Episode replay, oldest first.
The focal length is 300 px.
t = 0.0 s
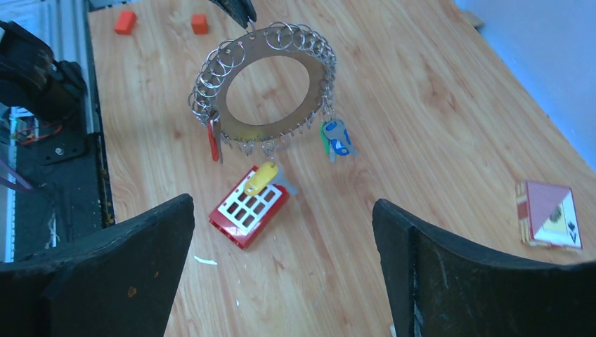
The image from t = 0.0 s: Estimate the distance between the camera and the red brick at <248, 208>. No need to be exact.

41cm

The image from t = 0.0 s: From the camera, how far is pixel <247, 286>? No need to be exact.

40cm

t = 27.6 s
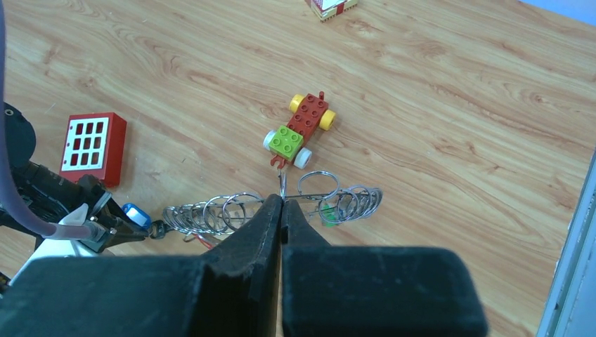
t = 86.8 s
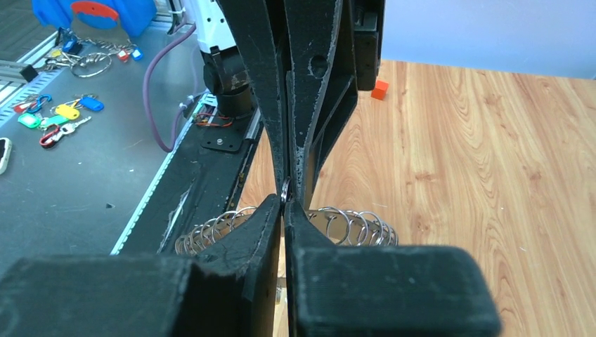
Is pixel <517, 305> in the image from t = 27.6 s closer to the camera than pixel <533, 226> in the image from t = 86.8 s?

yes

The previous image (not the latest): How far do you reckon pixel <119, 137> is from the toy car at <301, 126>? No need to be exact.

26cm

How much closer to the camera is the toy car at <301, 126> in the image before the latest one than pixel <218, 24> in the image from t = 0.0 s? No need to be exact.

19cm

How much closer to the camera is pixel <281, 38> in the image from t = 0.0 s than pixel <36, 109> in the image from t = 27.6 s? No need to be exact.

21cm

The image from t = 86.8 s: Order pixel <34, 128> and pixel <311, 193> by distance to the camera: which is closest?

pixel <311, 193>

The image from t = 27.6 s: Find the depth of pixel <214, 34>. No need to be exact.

48cm

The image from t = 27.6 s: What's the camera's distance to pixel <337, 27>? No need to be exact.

47cm

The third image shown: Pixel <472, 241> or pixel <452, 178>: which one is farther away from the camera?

pixel <452, 178>

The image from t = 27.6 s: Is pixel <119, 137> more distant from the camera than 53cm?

no

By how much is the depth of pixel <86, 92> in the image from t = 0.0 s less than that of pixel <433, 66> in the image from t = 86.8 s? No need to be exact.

14cm

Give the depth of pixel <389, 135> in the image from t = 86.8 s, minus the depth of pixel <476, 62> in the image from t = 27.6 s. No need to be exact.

11cm

